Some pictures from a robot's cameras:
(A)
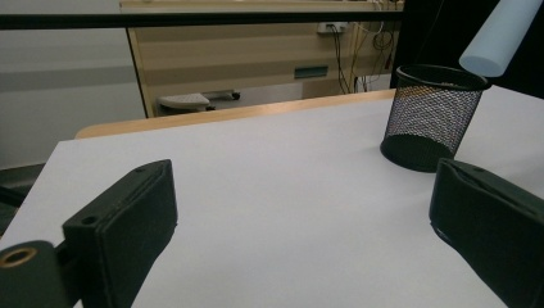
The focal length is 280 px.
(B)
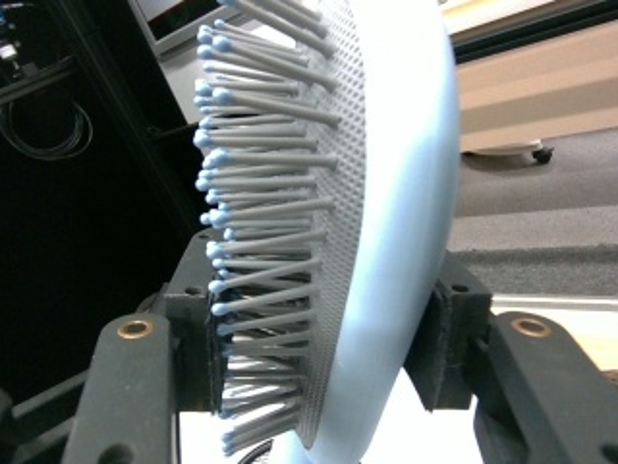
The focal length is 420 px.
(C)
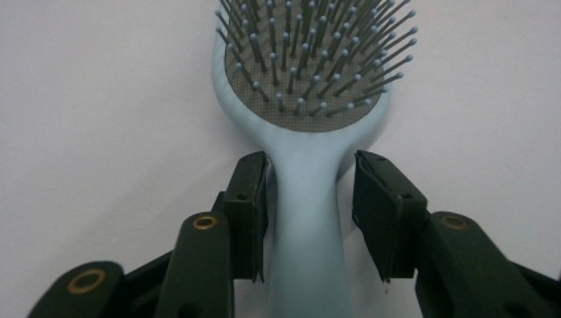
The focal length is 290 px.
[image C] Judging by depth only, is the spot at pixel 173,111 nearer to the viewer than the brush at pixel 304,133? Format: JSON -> {"answer": false}
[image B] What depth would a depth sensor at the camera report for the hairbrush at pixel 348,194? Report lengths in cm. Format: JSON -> {"answer_cm": 7.5}
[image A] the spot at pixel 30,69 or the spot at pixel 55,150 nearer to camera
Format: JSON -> {"answer": "spot at pixel 55,150"}
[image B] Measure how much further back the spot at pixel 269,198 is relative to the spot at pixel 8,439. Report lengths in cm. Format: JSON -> {"answer_cm": 2.7}
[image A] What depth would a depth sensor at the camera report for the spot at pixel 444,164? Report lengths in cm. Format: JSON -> {"answer_cm": 8.6}
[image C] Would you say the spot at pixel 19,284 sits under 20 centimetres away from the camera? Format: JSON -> {"answer": true}
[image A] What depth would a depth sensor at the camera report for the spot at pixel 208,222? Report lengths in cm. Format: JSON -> {"answer_cm": 23.6}
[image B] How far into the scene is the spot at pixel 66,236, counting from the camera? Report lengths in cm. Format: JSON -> {"answer_cm": 130.6}
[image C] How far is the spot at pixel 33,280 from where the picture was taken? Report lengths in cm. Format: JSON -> {"answer_cm": 10.2}
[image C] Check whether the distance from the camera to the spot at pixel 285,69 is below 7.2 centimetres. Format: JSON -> {"answer": false}
